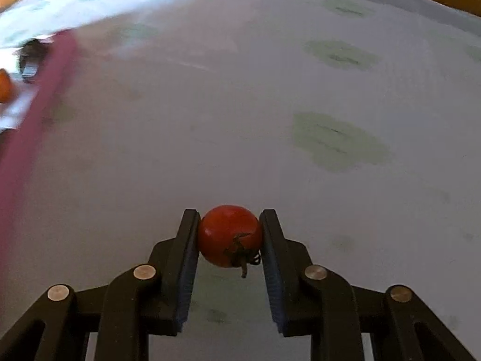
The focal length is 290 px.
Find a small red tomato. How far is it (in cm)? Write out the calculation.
Position in the image: (231, 236)
Edge pixels: (219, 267), (243, 207)
Size in pixels = sqrt((243 - 219)^2 + (267 - 207)^2) = 65 px
Physical size ≈ 2.5 cm
Distance = focal length * physical size / size in pixels = 290 * 2.5 / 65 = 11.2 cm
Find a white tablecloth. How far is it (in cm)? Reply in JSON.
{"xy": [329, 104], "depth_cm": 19.7}
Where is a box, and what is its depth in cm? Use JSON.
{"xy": [16, 151], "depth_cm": 17.1}
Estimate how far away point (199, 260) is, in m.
0.139
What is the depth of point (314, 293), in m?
0.071
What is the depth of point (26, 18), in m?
0.425
